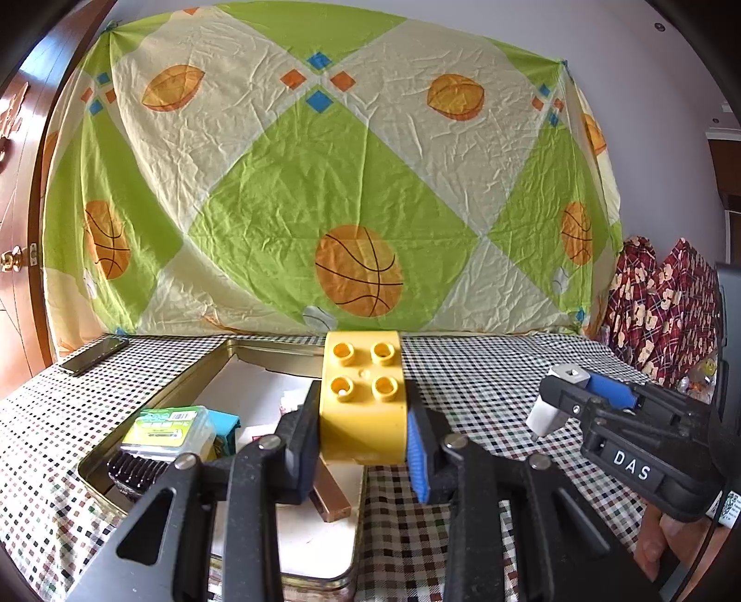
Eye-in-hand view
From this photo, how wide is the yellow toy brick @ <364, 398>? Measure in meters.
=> 0.031m
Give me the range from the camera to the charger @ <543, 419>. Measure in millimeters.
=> 154mm
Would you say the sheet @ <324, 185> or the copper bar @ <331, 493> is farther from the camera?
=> the sheet
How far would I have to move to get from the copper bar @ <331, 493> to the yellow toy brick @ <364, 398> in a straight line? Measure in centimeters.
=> 10.8cm
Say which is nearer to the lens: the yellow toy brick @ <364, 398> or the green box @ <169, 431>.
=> the yellow toy brick
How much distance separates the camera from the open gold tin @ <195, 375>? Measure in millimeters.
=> 277mm
